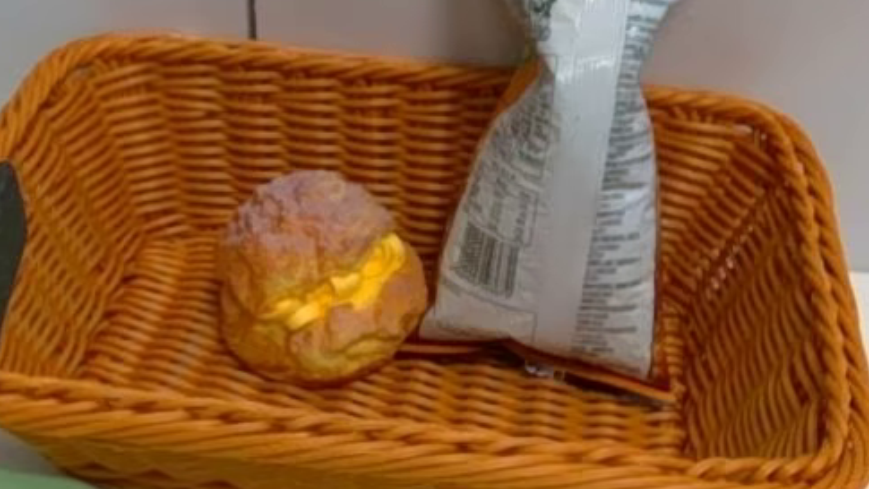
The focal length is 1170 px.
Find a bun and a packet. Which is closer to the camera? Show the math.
Bun: at (319, 280), depth ~ 40.7 cm
Packet: at (585, 101), depth ~ 36.7 cm
Compare the depths: 36.7 < 40.7
Closer: packet
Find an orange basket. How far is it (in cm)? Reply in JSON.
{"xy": [764, 473], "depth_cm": 30.8}
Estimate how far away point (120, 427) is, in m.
0.320
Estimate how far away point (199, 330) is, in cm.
45.0
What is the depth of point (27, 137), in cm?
42.6
